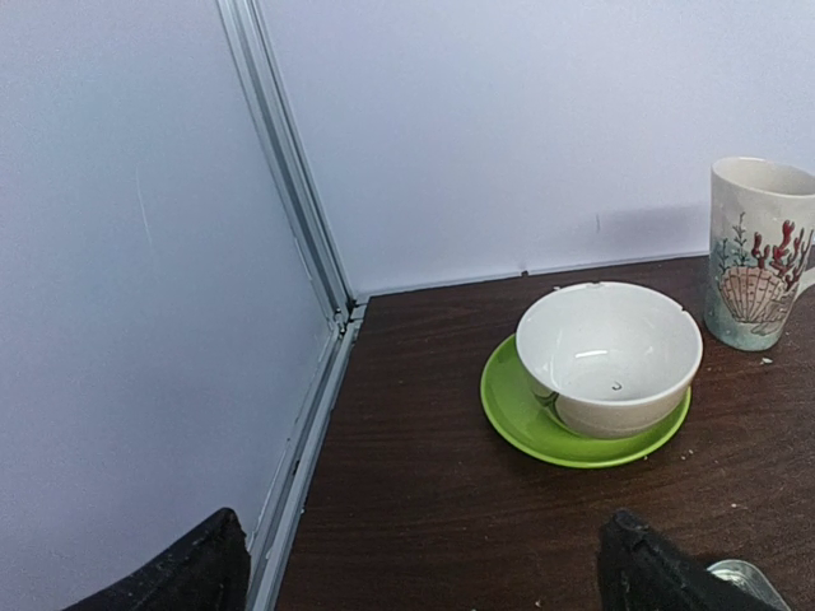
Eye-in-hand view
Suppose a hand presses on the camera-view left side of the shell-print mug and shoves it sideways; will the shell-print mug go toward the gripper or away from the gripper?
away from the gripper
Splitting the photo down the middle, which half would be wrong to throw away if the shell-print mug is needed, left or right?
right
